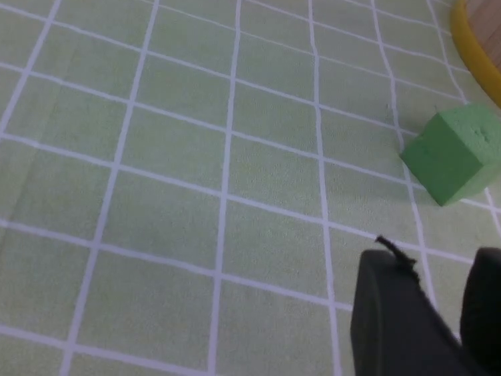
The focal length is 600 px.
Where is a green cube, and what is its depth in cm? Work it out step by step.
Location: (466, 148)
Opposite edges: (422, 184), (498, 118)
Size in pixels = sqrt((498 - 422)**2 + (184 - 118)**2) = 101 px
Real size ~ 4.9 cm
Distance from the camera = focal length * real size / size in pixels = 600 * 4.9 / 101 = 29.1 cm
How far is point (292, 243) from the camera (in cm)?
25.4
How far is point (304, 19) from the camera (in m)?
0.376
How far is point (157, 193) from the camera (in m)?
0.250
